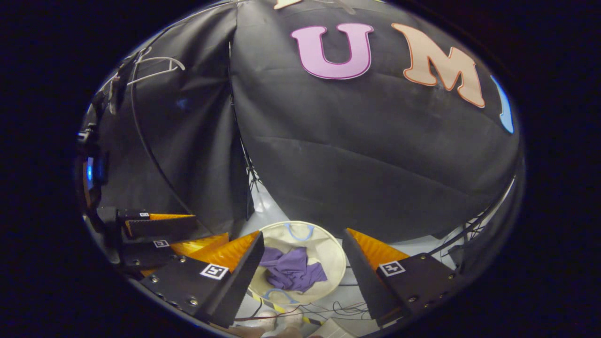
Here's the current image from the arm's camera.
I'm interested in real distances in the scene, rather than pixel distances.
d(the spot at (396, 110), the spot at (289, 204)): 77.0 cm
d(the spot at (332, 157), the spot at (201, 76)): 68.8 cm
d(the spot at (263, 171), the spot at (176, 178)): 45.6 cm
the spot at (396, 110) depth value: 36.4 cm
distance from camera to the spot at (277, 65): 42.5 cm
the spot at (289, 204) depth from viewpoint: 87.6 cm
